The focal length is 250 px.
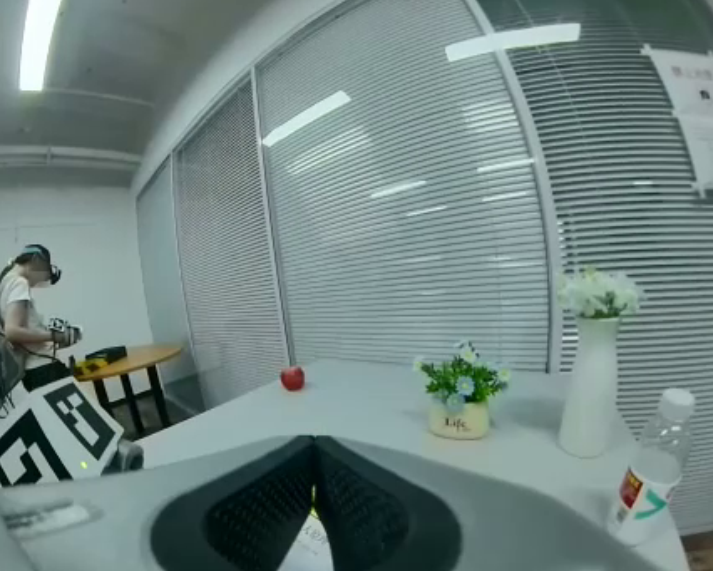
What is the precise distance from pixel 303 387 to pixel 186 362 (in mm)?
1698

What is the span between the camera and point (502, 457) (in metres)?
0.36

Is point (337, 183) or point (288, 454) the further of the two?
point (337, 183)

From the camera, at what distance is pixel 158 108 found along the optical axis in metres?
1.85

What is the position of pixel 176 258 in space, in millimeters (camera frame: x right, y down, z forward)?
(-1458, -248, 1757)

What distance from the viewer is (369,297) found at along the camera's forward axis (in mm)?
990

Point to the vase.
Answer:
(591, 364)

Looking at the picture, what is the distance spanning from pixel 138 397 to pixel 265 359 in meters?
2.28

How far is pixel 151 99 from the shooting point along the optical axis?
1.94 metres

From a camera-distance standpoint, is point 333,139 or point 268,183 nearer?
point 333,139

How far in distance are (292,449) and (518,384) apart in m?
0.77

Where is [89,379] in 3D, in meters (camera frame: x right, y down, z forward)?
(-1.559, 0.529, 0.935)

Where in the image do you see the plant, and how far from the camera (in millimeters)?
(461, 389), 420 millimeters

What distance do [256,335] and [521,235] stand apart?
1296 mm

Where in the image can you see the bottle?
[646, 484]

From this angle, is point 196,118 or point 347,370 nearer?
point 347,370

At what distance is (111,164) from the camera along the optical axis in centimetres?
193.1

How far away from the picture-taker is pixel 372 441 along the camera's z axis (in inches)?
18.17

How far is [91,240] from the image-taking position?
1.86 metres

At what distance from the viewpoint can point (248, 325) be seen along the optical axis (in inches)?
53.15

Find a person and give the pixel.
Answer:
[27,318]
